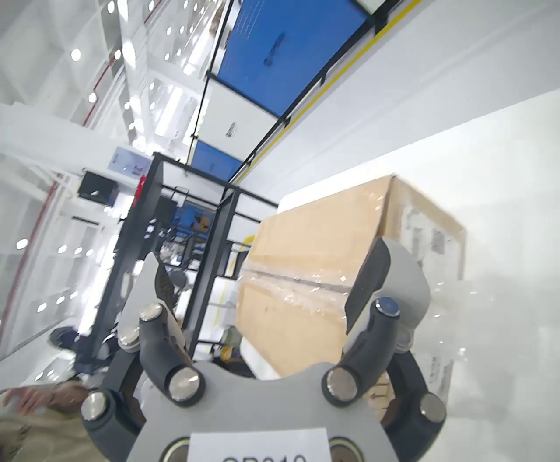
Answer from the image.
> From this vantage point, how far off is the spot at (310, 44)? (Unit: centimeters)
~197.7 cm.
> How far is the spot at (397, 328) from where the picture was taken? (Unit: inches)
~2.7 in.
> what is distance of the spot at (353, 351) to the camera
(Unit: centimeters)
~6.4 cm.
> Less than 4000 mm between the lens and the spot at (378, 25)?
Yep.
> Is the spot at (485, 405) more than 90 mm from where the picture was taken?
Yep.
